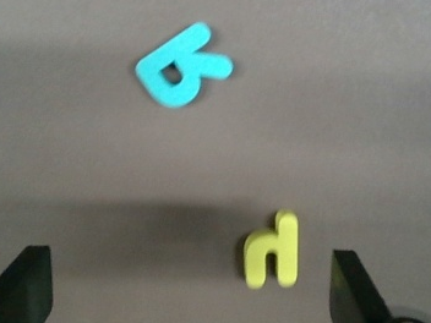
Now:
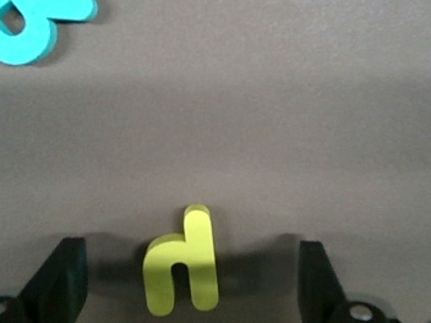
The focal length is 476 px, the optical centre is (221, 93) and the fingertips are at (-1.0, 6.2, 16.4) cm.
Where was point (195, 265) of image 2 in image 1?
[283, 255]
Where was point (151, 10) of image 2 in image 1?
[270, 72]
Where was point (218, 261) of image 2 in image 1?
[299, 252]
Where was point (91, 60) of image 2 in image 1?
[224, 105]
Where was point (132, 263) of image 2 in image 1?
[235, 249]
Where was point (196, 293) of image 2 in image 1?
[282, 274]
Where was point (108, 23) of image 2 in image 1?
[238, 79]
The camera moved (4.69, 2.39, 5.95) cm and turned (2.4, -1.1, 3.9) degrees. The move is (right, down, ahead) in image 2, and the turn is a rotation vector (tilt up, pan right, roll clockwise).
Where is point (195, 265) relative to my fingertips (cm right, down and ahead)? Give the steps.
Match in image 1: (283, 255)
Lens distortion: small
Without the rotation = (283, 255) rotated by (-2.4, 1.1, -3.9) degrees = (305, 273)
Parallax in x = 305 − 195 = 110 px
Pixels from centre = 305 − 221 = 84 px
Depth = (focal length × move right − pixels from centre × move ahead) / parallax = (476 × 4.69 − 84 × 5.95) / 110 = (2232.44 − 499.8) / 110 = 1732.64 / 110 = 15.8 cm
Right of the camera = (x − centre x) × depth / focal length = (195 − 221) × 15.8 / 476 = -0.9 cm
Down from the camera = (y − centre y) × depth / focal length = (265 − 93) × 15.8 / 476 = 5.7 cm
Offset = (right, down, depth) − fingertips = (-0.9, 5.7, 15.8) − (-1.0, 6.2, 16.4) = (0.1, -0.5, -0.6) cm
If I closed now, would that point be between the fingertips? yes
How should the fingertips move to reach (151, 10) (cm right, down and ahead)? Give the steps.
Match in image 1: (270, 72)
Lens distortion: small
Without the rotation = (270, 72) rotated by (-2.4, 1.1, -3.9) degrees = (278, 88)
Parallax in x = 278 − 151 = 127 px
Pixels from centre = 278 − 221 = 57 px
Depth = (focal length × move right − pixels from centre × move ahead) / parallax = (476 × 4.69 − 57 × 5.95) / 127 = (2232.44 − 339.15) / 127 = 1893.29 / 127 = 14.9 cm
Right of the camera = (x − centre x) × depth / focal length = (151 − 221) × 14.9 / 476 = -2.2 cm
Down from the camera = (y − centre y) × depth / focal length = (10 − 93) × 14.9 / 476 = -2.6 cm
Offset = (right, down, depth) − fingertips = (-2.2, -2.6, 14.9) − (-1.0, 6.2, 16.4) = (-1.2, -8.8, -1.5) cm
If I closed now, would that point be between the fingertips? no
